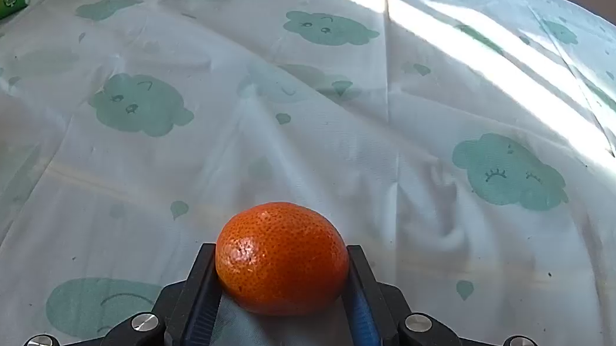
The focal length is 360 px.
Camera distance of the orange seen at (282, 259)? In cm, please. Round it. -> 9
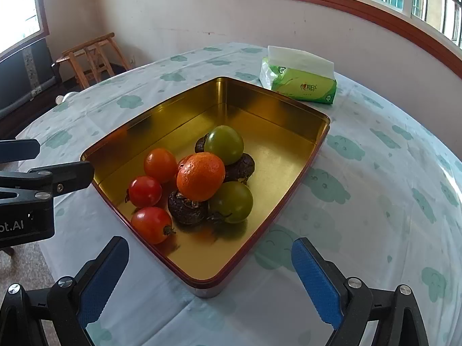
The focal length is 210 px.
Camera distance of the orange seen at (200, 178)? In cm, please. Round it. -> 15
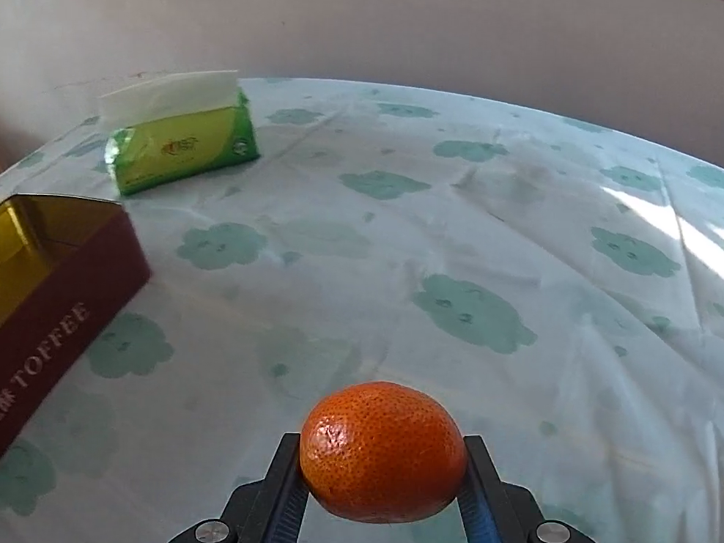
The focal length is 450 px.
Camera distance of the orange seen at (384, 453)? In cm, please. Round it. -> 9
